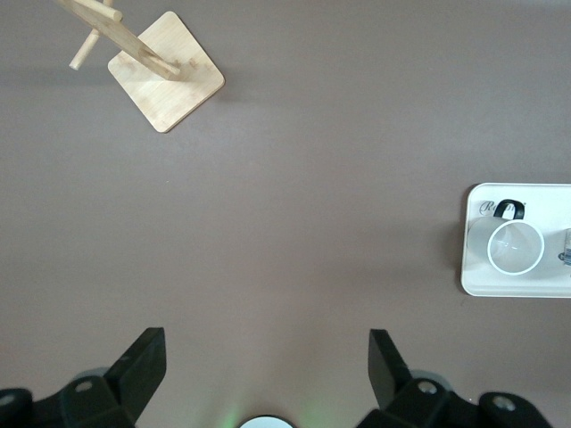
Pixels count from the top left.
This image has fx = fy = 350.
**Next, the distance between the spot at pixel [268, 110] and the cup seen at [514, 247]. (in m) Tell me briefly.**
About 0.535 metres apart.

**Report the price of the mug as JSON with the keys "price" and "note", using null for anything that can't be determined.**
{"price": null, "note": "The mug's price can't be told from the photo."}

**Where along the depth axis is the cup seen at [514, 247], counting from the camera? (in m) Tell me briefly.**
About 0.657 metres.

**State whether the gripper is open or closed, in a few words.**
The gripper is open.

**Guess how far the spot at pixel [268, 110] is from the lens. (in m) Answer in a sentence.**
That's 0.644 metres.

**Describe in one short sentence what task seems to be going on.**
The robot seems to be about to move the mug from the tray to the wooden mug tree.

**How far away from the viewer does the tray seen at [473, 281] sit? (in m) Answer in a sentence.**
The camera is 0.673 metres from the tray seen at [473, 281].

